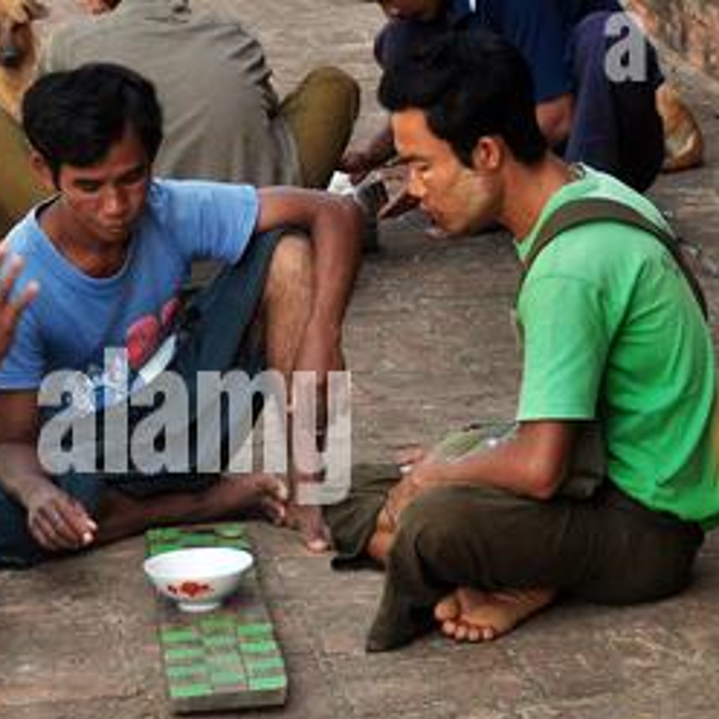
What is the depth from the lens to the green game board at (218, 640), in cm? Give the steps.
Opposite edges: (205, 525), (231, 711)
Actual size parallel to the image plane: about 36.9 cm
Size in the image = sqrt((231 - 205)^2 + (711 - 525)^2) = 188 px
Focal length: about 2410 px
Depth = focal length * actual size / size in the image = 2410 * 36.9 / 188 = 473.0 cm
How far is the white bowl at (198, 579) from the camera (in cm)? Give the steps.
Opposite edges: (143, 566), (253, 566)
Actual size parallel to the image plane: about 22.6 cm
Size in the image = 253 - 143 = 110 px
Depth = focal length * actual size / size in the image = 2410 * 22.6 / 110 = 495.1 cm
